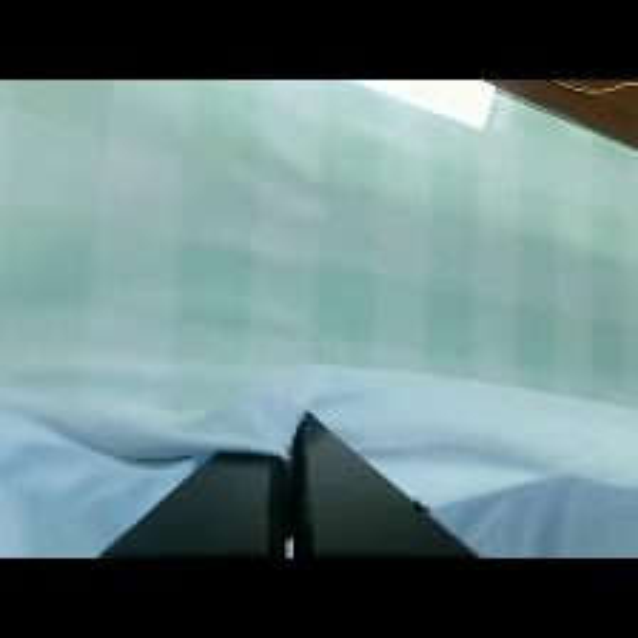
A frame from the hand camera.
Which is the far one, point <66, 337> or point <343, 269>?
point <343, 269>

Between point <431, 306> and point <152, 138>, which is nearer the lens?
point <152, 138>

Please determine whether point <471, 343> is closer to the camera than point <260, 337>. (Y/N)
N

How far off is point <178, 166> from whoever took this picture (centimeters)?
30.3

I'd like to know the distance between point <152, 138> and point <66, 337>. I need it in centimeters.
9.4

